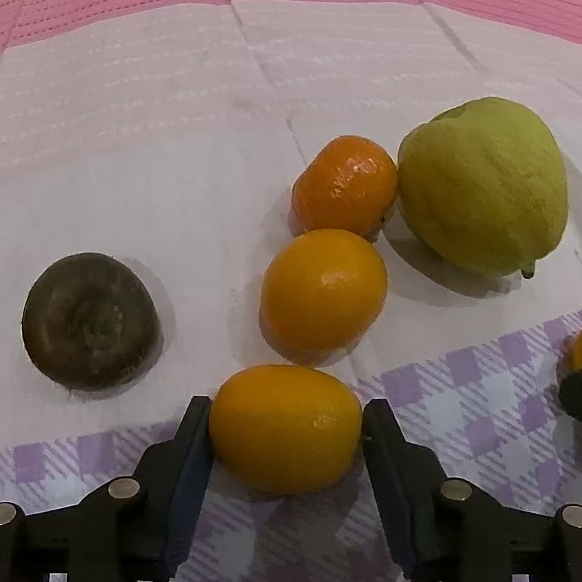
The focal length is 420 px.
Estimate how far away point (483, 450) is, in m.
0.129
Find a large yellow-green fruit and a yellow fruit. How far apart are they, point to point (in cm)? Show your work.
Large yellow-green fruit: pixel (482, 170), depth ≈ 11.3 cm
Yellow fruit: pixel (284, 423), depth ≈ 9.9 cm
Offset across the image ≈ 9.1 cm
Depth offset = 11.3 - 9.9 = 1.4 cm
Total distance = sqrt(offset across the image^2 + depth offset^2) = sqrt(9.1^2 + 1.4^2) = 9.2 cm
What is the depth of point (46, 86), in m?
0.180
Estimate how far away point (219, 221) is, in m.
0.154
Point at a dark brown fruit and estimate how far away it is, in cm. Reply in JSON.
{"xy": [89, 315], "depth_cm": 11.0}
